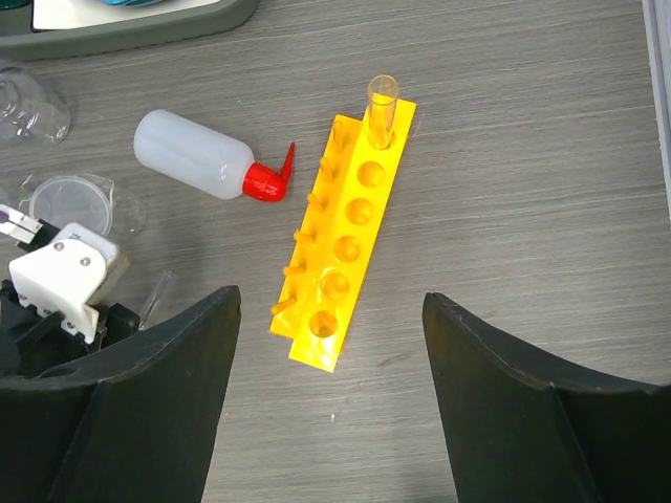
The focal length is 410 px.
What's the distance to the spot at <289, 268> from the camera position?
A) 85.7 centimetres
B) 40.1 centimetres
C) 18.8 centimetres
B) 40.1 centimetres

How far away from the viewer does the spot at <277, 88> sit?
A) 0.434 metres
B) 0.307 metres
A) 0.434 metres

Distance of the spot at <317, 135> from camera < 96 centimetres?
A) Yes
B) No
A) Yes

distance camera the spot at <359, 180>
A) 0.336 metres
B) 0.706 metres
A) 0.336 metres

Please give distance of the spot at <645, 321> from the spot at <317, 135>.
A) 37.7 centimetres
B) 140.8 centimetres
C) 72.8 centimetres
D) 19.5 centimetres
A) 37.7 centimetres

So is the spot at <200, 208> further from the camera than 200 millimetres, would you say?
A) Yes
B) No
A) Yes

